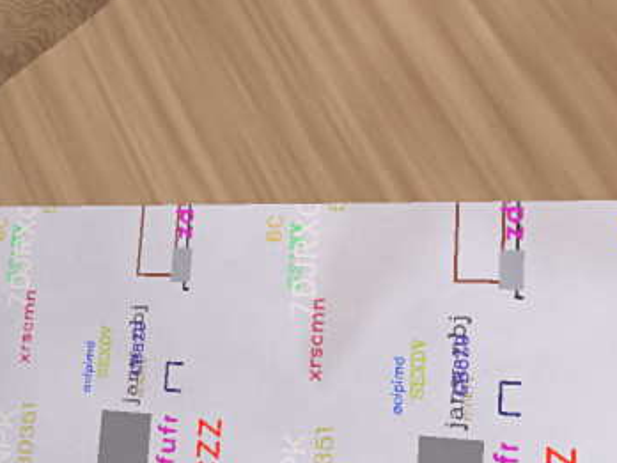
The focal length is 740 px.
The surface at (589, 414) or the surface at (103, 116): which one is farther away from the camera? The surface at (103, 116).
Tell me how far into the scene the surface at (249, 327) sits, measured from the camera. ~8.4 inches.
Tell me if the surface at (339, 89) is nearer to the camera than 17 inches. Yep.
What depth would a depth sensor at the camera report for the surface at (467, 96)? ~7.9 inches.
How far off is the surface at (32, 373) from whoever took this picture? ~9.4 inches.
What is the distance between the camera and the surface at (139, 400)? ~8.8 inches.
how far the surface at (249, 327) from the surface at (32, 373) ~2.9 inches.
